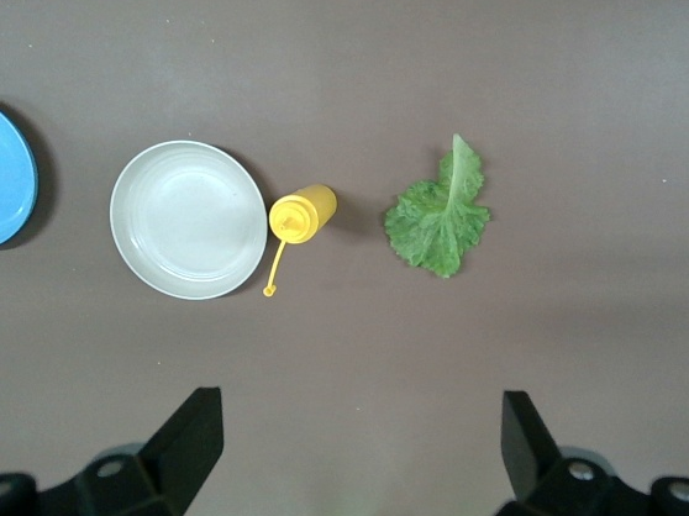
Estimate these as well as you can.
**Question:** After rotating the image a quarter turn to the left, would the yellow squeeze bottle located at (300, 214) sit above or below the leaf?
**Answer:** Below.

**Question:** If the arm must approach the leaf from the side without crossing over the yellow squeeze bottle located at (300, 214) in the image, should it come from the right or left?
**Answer:** Right.

